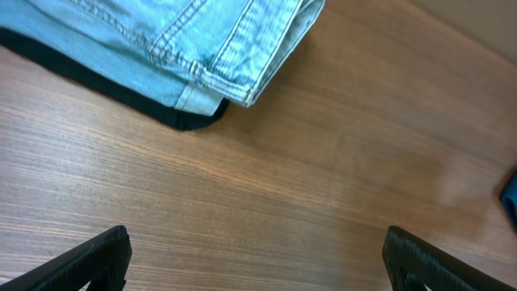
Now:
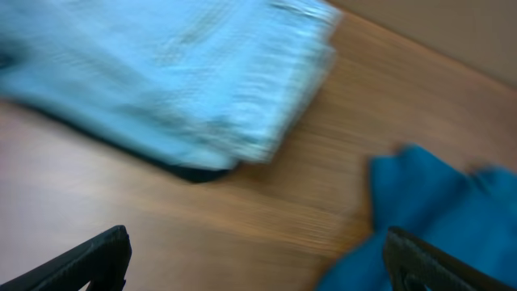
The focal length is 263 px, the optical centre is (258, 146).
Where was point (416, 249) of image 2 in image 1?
on the gripper
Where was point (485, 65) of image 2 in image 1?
[490, 33]
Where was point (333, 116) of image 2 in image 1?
[327, 74]
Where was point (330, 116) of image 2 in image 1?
[324, 74]
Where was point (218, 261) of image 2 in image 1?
[202, 208]
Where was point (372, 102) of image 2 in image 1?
[369, 63]
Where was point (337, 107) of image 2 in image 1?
[332, 66]
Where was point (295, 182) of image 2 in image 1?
[284, 137]
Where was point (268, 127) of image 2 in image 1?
[254, 68]
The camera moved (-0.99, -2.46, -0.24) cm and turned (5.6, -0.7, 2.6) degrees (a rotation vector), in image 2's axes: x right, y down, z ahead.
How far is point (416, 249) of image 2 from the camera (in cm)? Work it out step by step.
Match in image 1: it moves with the camera, so can't triangulate
Estimated depth ≈ 7.6 cm
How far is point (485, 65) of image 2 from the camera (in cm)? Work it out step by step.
Match in image 1: (490, 33)
Lens distortion: small
Without the rotation = (490, 33) rotated by (-5.6, 0.7, -2.6) degrees = (482, 51)
Shift in y = 51 - 65 = -14 px
Pixels from centre = 51 - 146 = -95 px
Depth = (focal length * move down - pixels from centre * move ahead) / shift = (263 * (-2.46) - (-95) * (-0.24)) / (-14) = (-646.98 - 22.8) / (-14) = -669.78 / (-14) = 47.8 cm
